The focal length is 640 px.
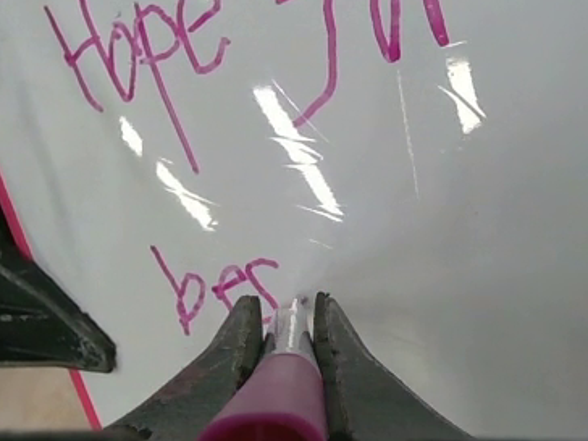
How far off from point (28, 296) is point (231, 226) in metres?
0.11

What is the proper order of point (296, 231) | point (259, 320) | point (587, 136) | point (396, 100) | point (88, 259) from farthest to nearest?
point (88, 259), point (296, 231), point (396, 100), point (587, 136), point (259, 320)

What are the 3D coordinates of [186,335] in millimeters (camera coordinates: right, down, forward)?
(-43, 46, 255)

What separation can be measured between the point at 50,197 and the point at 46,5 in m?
0.08

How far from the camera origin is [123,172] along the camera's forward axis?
0.24 meters

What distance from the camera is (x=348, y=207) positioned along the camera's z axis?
0.20 m

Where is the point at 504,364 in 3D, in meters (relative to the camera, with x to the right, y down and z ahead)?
(0.065, 0.044, 0.191)

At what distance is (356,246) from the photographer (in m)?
0.20

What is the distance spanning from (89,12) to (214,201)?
81 mm

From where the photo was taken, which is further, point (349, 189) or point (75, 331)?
point (75, 331)

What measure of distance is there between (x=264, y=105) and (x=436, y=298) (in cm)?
8.2

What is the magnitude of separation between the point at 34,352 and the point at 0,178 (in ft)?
0.26

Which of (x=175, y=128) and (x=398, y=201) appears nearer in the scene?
(x=398, y=201)

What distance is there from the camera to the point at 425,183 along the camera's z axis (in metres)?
0.19

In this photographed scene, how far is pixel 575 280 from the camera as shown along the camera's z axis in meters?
0.17

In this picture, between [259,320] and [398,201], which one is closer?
[259,320]

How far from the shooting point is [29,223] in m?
0.28

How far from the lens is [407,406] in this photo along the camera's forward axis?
0.265 ft

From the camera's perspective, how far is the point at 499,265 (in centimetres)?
18.3

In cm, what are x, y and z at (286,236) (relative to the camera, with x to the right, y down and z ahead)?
(-0.2, 0.6, 21.7)

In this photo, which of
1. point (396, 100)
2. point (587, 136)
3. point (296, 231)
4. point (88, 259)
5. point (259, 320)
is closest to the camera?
point (259, 320)

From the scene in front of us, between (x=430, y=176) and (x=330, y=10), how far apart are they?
5.7 centimetres

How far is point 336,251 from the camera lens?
20.8 centimetres
